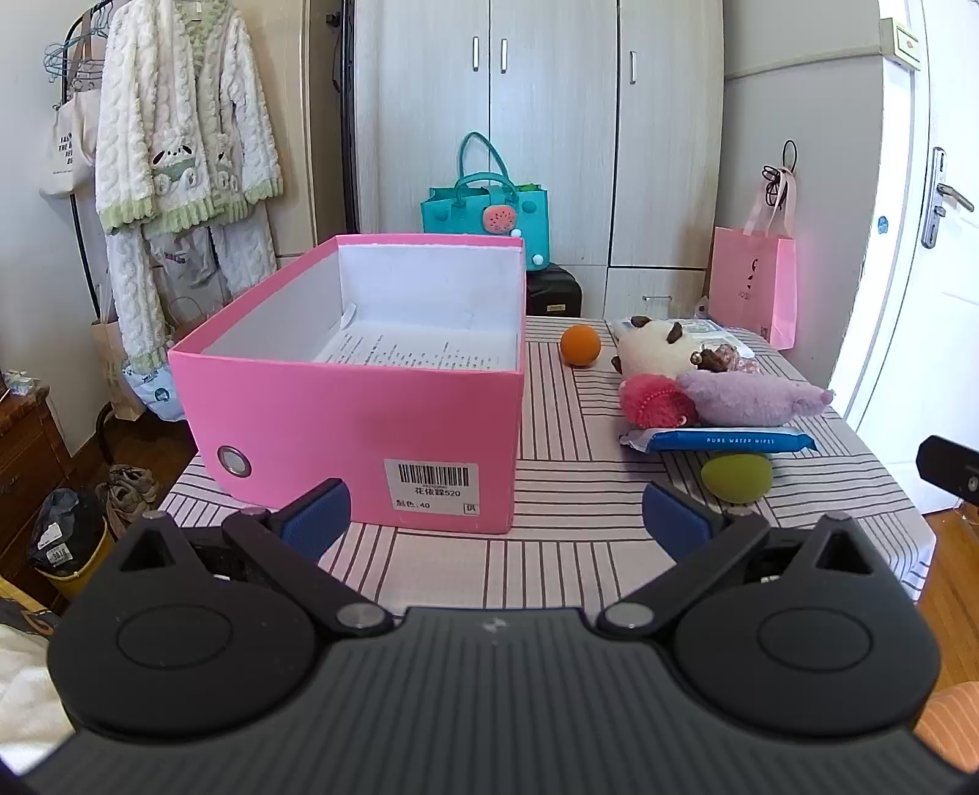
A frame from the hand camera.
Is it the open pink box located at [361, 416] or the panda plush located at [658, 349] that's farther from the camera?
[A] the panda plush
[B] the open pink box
A
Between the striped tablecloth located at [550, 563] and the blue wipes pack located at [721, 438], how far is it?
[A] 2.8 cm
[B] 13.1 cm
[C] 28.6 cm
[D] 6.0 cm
B
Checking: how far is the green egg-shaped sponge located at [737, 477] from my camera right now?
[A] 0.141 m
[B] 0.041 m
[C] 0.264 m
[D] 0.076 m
C
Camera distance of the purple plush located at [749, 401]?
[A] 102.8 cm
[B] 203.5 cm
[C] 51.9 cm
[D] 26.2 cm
D
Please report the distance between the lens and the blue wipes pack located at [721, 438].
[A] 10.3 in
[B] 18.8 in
A
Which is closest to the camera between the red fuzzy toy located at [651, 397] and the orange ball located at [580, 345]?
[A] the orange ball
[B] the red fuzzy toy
B
